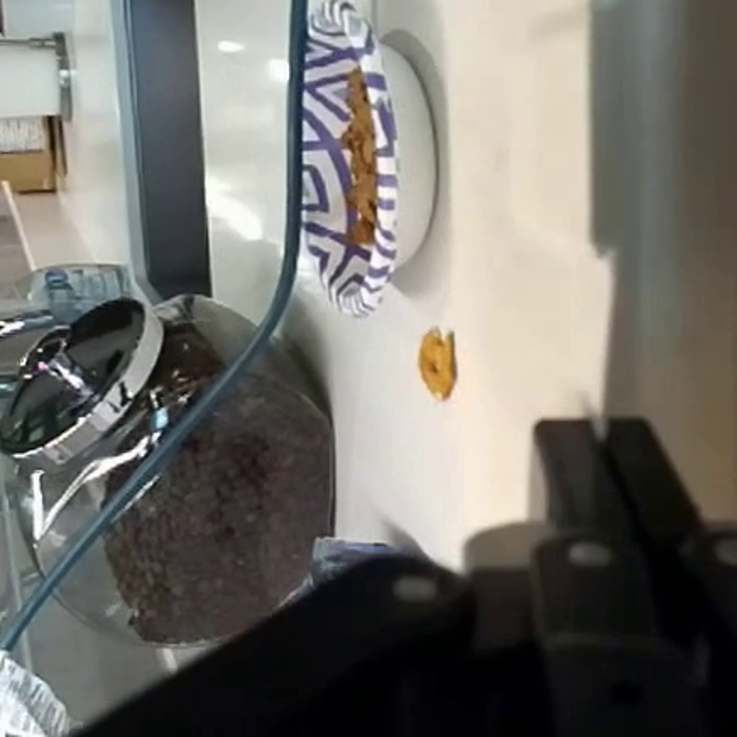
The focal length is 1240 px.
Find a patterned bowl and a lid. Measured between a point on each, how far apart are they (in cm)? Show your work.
Patterned bowl: pixel (357, 281), depth ≈ 61.6 cm
Lid: pixel (87, 365), depth ≈ 78.6 cm
Gap in the image plane ≈ 17.7 cm
Depth gap = 78.6 - 61.6 = 17.0 cm
Total distance = sqrt(gap in the image plane^2 + depth gap^2) = sqrt(17.7^2 + 17.0^2) = 24.5 cm
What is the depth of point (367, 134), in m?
0.604
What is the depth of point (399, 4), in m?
0.586
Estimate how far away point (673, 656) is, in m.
0.101
